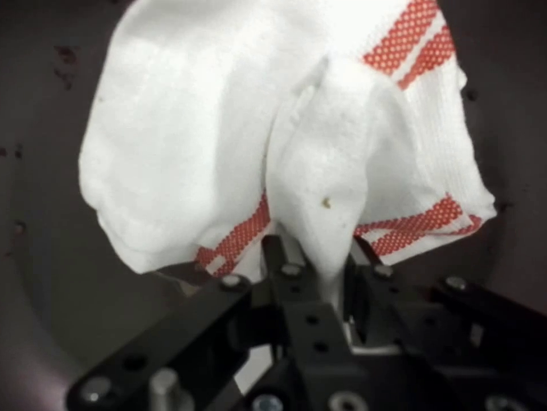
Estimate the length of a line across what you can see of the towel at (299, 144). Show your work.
Real size ≈ 14.3 cm
Edges: (82, 144), (471, 144)
Apparent size = 471 - 82 = 389 px
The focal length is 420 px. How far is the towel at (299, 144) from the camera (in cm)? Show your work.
Distance from the camera = focal length × real size / apparent size = 420 × 14.3 / 389 = 15.4 cm
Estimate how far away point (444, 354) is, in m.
0.089
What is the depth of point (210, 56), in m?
0.145
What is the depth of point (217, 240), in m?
0.170
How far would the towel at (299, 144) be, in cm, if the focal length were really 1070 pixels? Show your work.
Distance from the camera = focal length × real size / apparent size = 1070 × 14.3 / 389 = 39.3 cm
